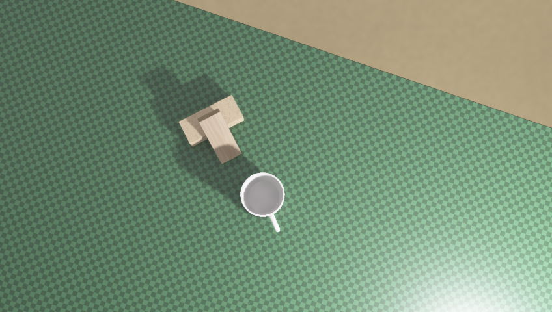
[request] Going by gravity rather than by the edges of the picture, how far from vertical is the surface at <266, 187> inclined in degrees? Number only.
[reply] 90
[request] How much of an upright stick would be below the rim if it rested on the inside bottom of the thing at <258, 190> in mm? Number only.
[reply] 91
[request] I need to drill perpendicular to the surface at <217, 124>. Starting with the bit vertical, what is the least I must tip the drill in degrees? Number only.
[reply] 38
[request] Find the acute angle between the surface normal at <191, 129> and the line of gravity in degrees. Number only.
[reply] 0
